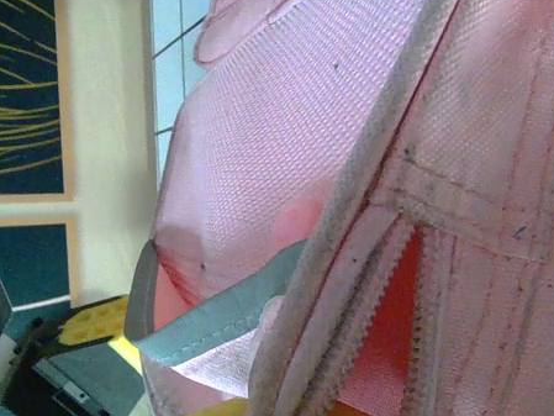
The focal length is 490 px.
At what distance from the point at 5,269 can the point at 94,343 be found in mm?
478

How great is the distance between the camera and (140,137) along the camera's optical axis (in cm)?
72.9

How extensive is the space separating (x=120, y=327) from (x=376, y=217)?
0.215m

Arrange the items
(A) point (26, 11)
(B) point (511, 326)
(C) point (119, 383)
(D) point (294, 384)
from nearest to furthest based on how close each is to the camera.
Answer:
1. (D) point (294, 384)
2. (B) point (511, 326)
3. (C) point (119, 383)
4. (A) point (26, 11)

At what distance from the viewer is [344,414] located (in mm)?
79

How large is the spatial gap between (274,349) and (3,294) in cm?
25.7

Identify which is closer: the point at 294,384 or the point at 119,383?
the point at 294,384

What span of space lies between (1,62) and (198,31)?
29.8 cm

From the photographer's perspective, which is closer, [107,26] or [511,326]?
[511,326]

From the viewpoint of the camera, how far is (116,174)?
2.345ft

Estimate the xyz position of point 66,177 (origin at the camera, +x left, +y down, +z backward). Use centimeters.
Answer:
(29.9, -4.4, -68.1)

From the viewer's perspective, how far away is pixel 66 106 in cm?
68.0

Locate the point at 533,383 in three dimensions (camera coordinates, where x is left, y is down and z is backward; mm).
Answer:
(-54, 37, -101)

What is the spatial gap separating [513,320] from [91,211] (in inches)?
26.64

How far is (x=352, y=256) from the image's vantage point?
0.253 ft

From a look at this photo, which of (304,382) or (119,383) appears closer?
(304,382)

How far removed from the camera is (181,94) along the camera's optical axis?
580mm

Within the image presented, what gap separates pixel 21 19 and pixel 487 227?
0.719 metres

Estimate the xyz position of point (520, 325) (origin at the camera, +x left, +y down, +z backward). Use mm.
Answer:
(-51, 25, -103)

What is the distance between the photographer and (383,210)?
80 mm

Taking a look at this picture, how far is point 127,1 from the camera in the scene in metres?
0.719

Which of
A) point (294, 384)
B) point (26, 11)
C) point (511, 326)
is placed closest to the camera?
point (294, 384)

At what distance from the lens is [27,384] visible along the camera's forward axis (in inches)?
9.71
